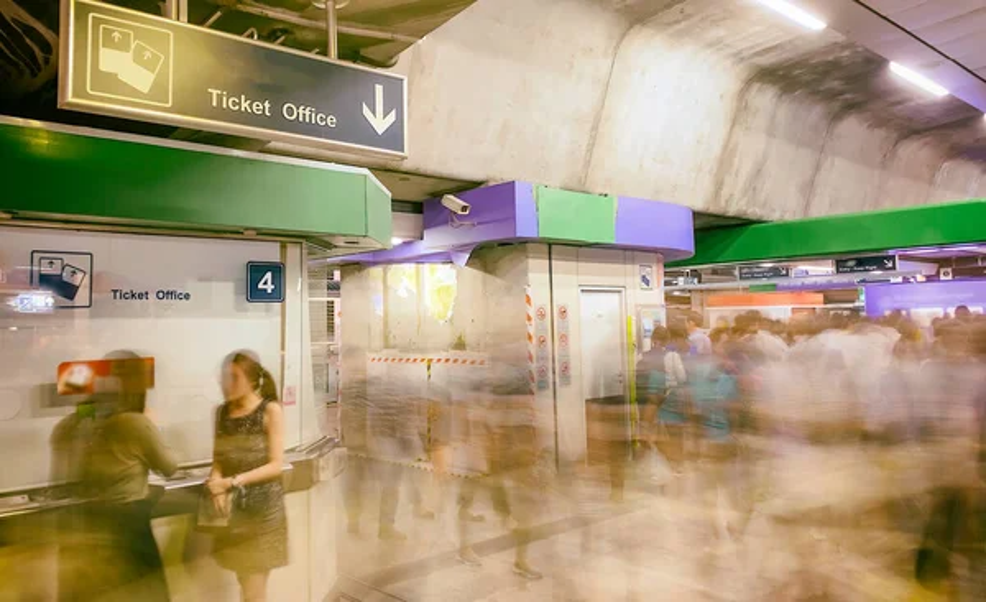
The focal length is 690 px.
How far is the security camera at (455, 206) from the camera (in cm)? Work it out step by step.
Opposite edges: (441, 196), (469, 213)
Physical size ≈ 36.0 cm
Apparent size = √((469 − 441)² + (213 − 196)²) = 33 px
Distance from the camera = focal length × physical size ÷ apparent size = 690 × 36.0 ÷ 33 = 752.7 cm
